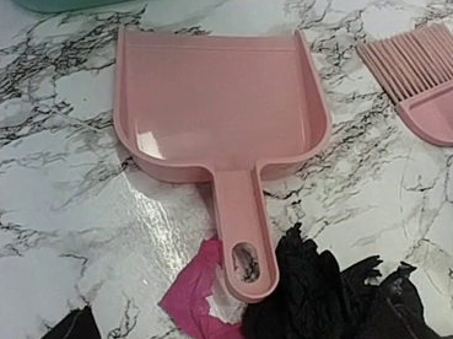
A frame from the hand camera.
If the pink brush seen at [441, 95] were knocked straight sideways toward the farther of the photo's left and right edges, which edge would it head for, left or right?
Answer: left
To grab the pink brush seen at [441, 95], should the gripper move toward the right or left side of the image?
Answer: right
